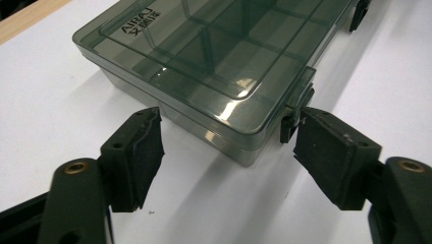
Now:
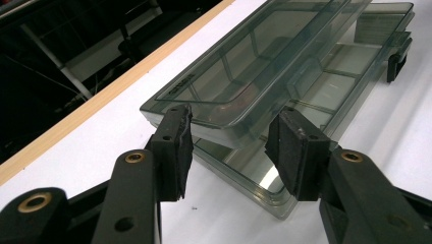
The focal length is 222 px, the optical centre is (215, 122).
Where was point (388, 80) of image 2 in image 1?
[350, 29]
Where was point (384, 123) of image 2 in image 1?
[344, 71]
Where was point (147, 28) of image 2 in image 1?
out of view
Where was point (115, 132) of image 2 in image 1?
[35, 72]
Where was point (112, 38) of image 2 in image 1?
out of view
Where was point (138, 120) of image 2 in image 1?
[67, 57]
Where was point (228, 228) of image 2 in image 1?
[189, 177]
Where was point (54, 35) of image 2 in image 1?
out of view
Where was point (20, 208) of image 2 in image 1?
on the gripper
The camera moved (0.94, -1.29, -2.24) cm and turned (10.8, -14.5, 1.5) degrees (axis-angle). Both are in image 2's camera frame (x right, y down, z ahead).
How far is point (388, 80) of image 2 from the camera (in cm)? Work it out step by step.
In image 1: (350, 29)
Lens distortion: small
With the camera's turn undone = (350, 29) rotated by (-10.8, 14.5, -1.5) degrees = (427, 57)
Disparity in x = 427 - 388 = 39 px
Pixels from centre = 427 - 215 = 212 px
Depth = (focal length * move right - pixels from centre * move ahead) / disparity = (222 * 0.94 - 212 * (-2.24)) / 39 = (208.68 - (-474.88)) / 39 = 683.56 / 39 = 17.5 cm
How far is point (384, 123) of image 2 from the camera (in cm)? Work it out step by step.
In image 1: (344, 71)
Lens distortion: small
With the camera's turn undone = (344, 71) rotated by (-10.8, 14.5, -1.5) degrees = (427, 103)
Disparity in x = 427 - 384 = 43 px
Pixels from centre = 427 - 215 = 212 px
Depth = (focal length * move right - pixels from centre * move ahead) / disparity = (222 * 0.94 - 212 * (-2.24)) / 43 = (208.68 - (-474.88)) / 43 = 683.56 / 43 = 15.9 cm
